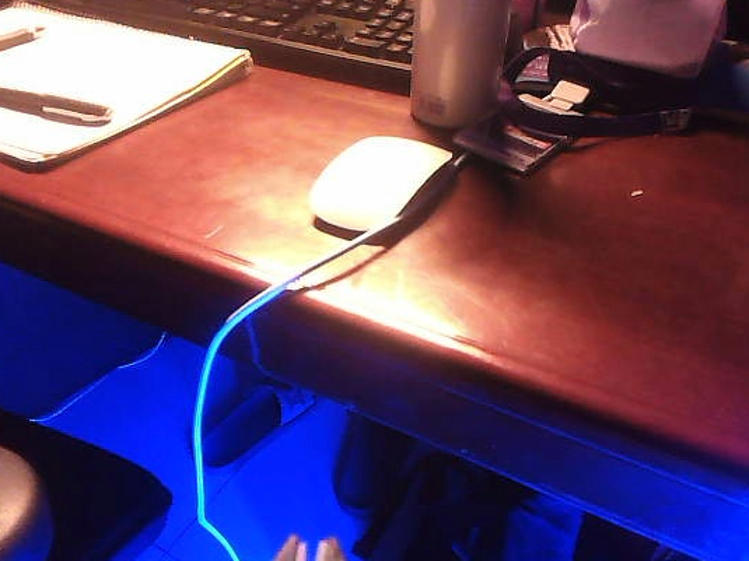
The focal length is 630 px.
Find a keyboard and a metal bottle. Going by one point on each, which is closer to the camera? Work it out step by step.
Keyboard: pixel (266, 4), depth ≈ 60.5 cm
Metal bottle: pixel (464, 34), depth ≈ 42.3 cm
Depths: 42.3 < 60.5
Closer: metal bottle
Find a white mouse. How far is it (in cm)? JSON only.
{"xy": [380, 182], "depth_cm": 37.7}
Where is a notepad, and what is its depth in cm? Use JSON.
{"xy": [70, 74], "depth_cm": 51.4}
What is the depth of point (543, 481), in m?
0.284
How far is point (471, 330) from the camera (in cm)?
29.3
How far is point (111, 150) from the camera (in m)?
0.427
